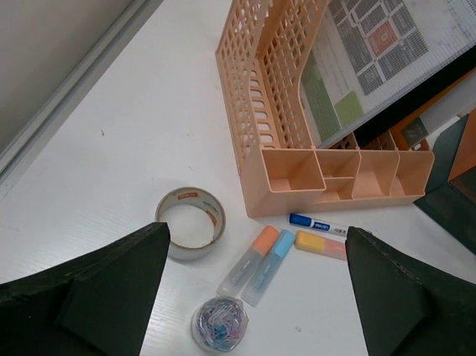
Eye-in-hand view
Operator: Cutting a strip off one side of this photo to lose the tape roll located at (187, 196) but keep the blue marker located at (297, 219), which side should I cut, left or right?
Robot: left
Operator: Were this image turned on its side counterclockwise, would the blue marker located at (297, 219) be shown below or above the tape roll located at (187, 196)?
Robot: above
